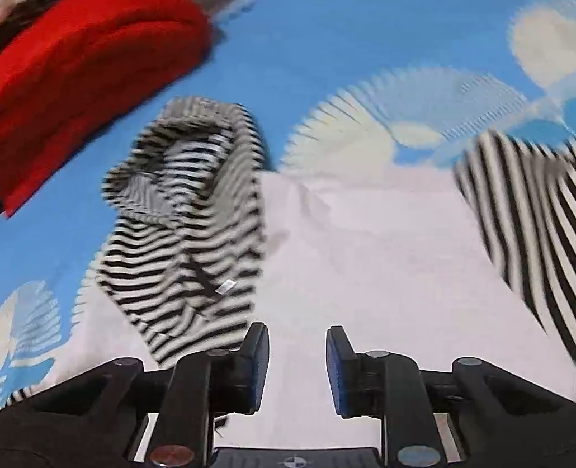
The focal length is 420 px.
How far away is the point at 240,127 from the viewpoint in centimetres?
46.8

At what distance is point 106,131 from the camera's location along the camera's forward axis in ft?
2.403

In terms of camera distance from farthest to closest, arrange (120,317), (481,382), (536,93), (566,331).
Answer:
(120,317) > (536,93) > (566,331) > (481,382)

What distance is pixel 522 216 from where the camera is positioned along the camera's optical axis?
10.55 inches

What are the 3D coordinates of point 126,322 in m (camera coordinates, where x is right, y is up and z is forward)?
(-0.169, -0.092, 0.409)

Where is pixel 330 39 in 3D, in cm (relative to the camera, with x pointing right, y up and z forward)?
(6.0, 27.9, 55.6)

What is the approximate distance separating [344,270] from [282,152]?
0.593ft

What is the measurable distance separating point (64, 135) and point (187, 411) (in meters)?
0.784

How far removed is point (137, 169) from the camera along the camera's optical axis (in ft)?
1.748

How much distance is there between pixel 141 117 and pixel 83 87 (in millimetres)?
121

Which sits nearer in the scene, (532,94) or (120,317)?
(532,94)

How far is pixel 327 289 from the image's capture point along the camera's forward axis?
33.1 cm

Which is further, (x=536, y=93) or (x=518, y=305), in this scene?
(x=536, y=93)

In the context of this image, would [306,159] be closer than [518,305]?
No

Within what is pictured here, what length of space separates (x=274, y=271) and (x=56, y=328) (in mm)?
323

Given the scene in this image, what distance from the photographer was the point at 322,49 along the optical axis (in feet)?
1.803

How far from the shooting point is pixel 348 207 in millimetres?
371

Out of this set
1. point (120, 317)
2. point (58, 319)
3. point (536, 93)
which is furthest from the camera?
point (58, 319)

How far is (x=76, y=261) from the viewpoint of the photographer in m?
0.535

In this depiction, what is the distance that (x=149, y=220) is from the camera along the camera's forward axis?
47.4cm

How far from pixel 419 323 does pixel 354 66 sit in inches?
13.59

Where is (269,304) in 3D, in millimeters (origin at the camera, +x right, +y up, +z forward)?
(-15, -59, 346)

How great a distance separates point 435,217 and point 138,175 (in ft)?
1.251
